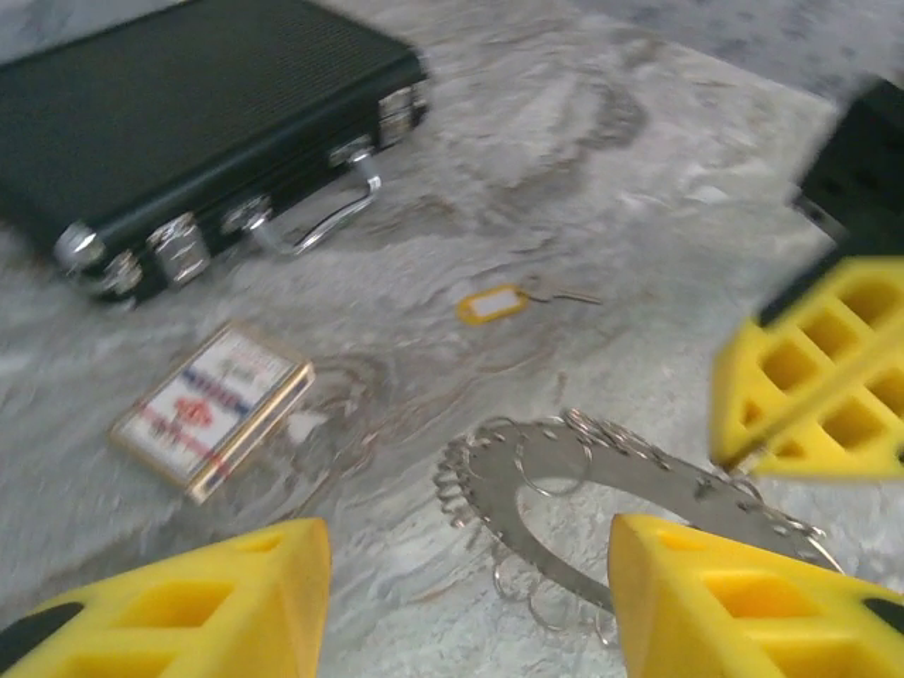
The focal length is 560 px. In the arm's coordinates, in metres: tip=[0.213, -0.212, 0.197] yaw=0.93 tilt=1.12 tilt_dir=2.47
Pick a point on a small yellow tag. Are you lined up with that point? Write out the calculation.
Small yellow tag: pixel (490, 302)
Going straight down, the gripper lands: below the picture
Error right in the picture ≈ 0.026 m
Error up in the picture ≈ 0.216 m
Picture right, in the arm's axes = (cos(yaw), sin(yaw)) = (cos(0.93), sin(0.93)) = (0.598, 0.802)
Picture up, in the arm's axes = (-sin(yaw), cos(yaw)) = (-0.802, 0.598)
Move = error right · picture right + error up · picture up = 0.026 · (0.598, 0.802) + 0.216 · (-0.802, 0.598) = (-0.158, 0.150) m
New position = tip + move = (0.213, -0.212) + (-0.158, 0.150) = (0.055, -0.062) m
Length of the move = √((-0.158)² + 0.150²) = 0.218 m
Lined up (within 0.02 m)? 0.218 ≥ 0.02, so no
